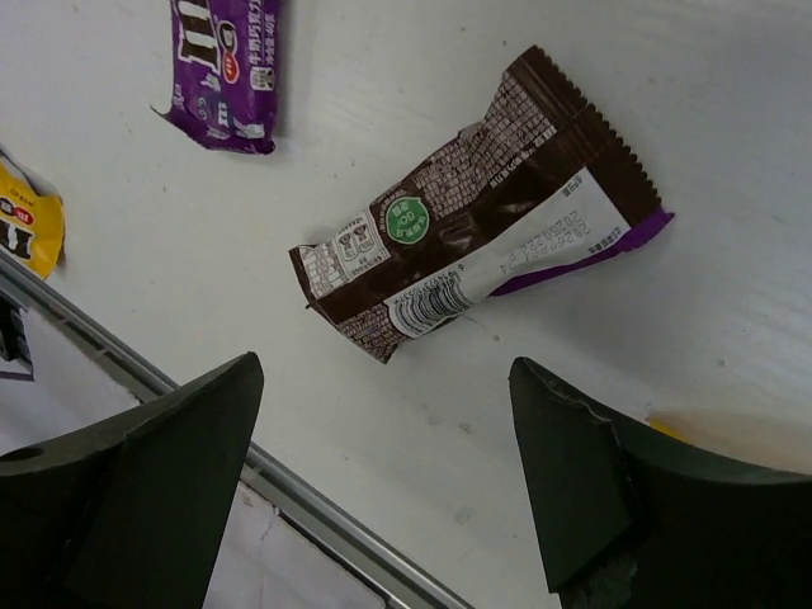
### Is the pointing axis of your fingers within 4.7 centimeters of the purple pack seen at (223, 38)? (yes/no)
no

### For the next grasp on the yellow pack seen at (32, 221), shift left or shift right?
Left for the yellow pack seen at (32, 221).

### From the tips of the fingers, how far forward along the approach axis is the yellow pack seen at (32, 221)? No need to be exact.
That'd be 16 centimeters.

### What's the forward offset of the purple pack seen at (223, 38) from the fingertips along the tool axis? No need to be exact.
Around 10 centimeters to go.

